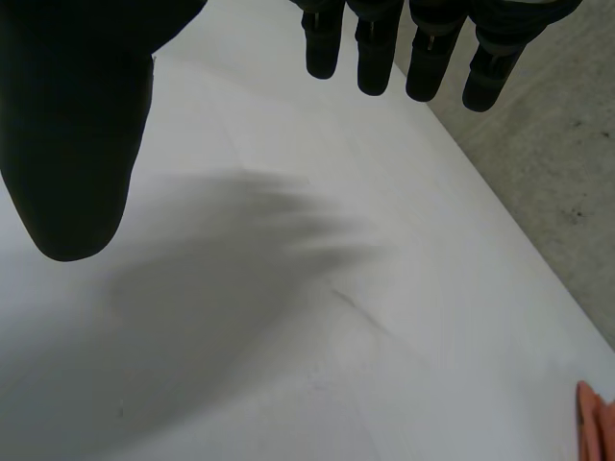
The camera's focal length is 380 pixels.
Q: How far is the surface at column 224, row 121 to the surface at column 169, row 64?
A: 5.3 centimetres
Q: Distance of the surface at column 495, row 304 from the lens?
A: 35.0 centimetres
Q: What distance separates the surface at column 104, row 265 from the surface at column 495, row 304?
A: 33.3 centimetres
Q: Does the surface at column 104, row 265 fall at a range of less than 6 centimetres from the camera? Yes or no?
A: no
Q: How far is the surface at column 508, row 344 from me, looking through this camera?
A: 31.9 centimetres
